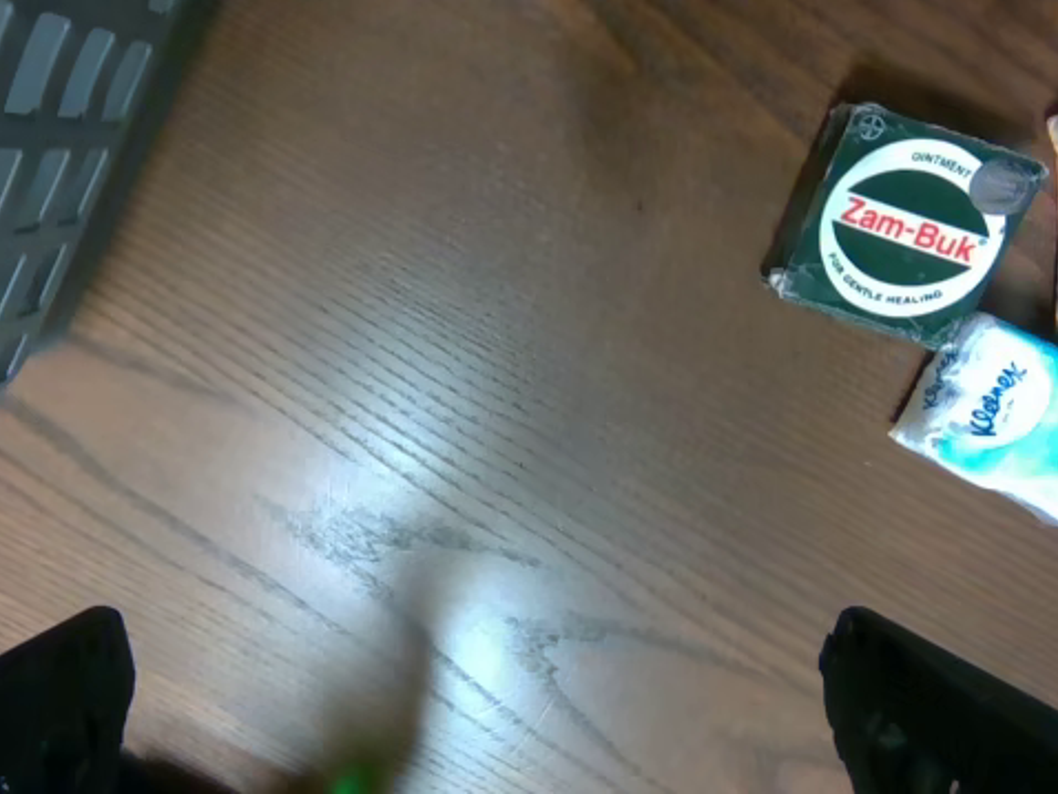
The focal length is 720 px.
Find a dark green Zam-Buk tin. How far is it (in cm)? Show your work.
Location: (895, 244)
Opposite edges: (871, 326), (938, 129)
Span in pixels = √((938 - 871)² + (326 - 129)²) = 208 px
True span ≈ 6.3 cm
Distance from the camera = focal length × true span / span in pixels = 720 × 6.3 / 208 = 21.8 cm
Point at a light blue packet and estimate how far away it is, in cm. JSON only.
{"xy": [1036, 421], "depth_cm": 23.3}
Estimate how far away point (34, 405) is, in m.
0.317
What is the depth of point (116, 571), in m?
0.334
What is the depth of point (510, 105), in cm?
25.8
